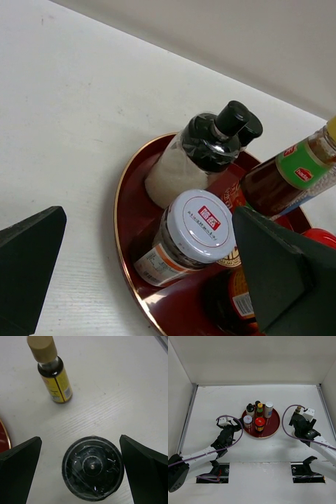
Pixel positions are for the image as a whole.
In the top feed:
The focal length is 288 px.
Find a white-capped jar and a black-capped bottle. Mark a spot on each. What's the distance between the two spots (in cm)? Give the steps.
White-capped jar: at (188, 236), depth ≈ 21.6 cm
Black-capped bottle: at (199, 151), depth ≈ 26.7 cm
Difference in the image plane ≈ 7.1 cm
Depth difference = 26.7 - 21.6 = 5.1 cm
Total distance = √(difference in the image plane² + depth difference²) = √(7.1² + 5.1²) = 8.7 cm
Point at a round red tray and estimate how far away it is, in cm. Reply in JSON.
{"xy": [127, 221], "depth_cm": 31.2}
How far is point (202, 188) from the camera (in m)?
0.311
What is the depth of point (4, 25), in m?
0.391
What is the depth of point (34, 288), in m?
0.115
